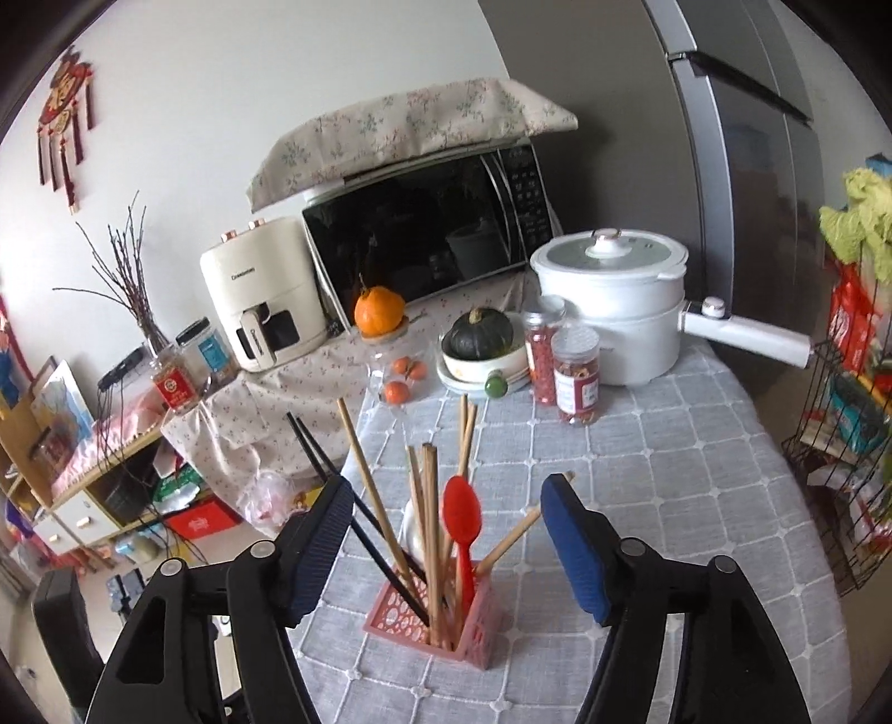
**Question:** If the photo were rotated 360 degrees, which side would the white pot at pixel [620, 282] end up on, right or left?
A. right B. left
**Answer:** A

**Question:** Would the right arm have the shorter reach to the white pot at pixel [620, 282], if arms stood at the photo's left and right edges?
A. no B. yes
**Answer:** B

